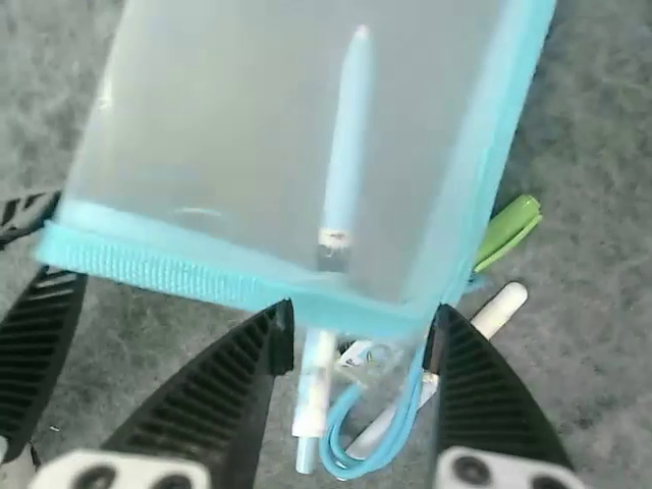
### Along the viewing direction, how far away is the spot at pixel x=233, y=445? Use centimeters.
Roughly 8.4 cm.

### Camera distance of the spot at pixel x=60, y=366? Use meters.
The camera is 0.139 m from the spot at pixel x=60, y=366.

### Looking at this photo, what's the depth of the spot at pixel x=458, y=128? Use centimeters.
20.2 cm or so.

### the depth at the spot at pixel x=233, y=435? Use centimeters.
The depth is 8.5 cm.

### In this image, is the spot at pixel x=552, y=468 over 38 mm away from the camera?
yes

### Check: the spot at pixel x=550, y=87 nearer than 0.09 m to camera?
no

